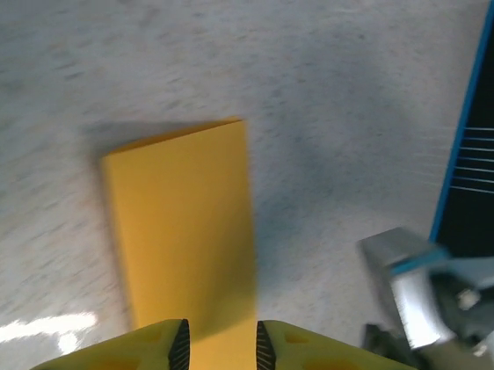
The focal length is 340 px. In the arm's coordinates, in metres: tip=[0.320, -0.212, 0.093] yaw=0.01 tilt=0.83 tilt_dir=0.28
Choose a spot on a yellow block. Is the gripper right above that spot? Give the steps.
Yellow block: at (177, 186)
Spot straight below the gripper: (85, 254)
Offset right in the picture ≈ 0.049 m
Offset up in the picture ≈ 0.023 m
Picture right, in the arm's axes = (cos(yaw), sin(yaw)) = (cos(0.01), sin(0.01)) = (1.000, 0.010)
Picture up, in the arm's axes = (-sin(yaw), cos(yaw)) = (-0.010, 1.000)
Move = offset right × picture right + offset up × picture up = 0.049 × (1.000, 0.010) + 0.023 × (-0.010, 1.000) = (0.049, 0.023) m
New position = tip + move = (0.320, -0.212) + (0.049, 0.023) = (0.369, -0.189) m
Distance to move = √(0.049² + 0.023²) = 0.054 m
Lined up (within 0.02 m)? 0.054 ≥ 0.02, so no
